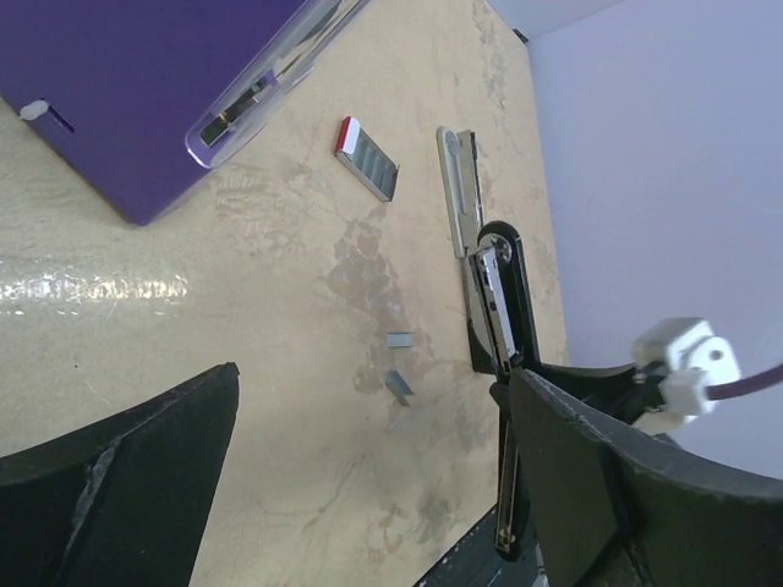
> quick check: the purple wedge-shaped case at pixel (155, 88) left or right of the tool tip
My answer: left.
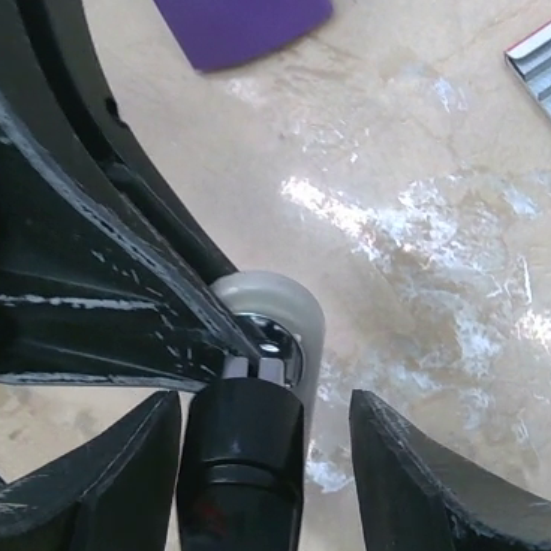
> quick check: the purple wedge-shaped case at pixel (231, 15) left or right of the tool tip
My answer: left.
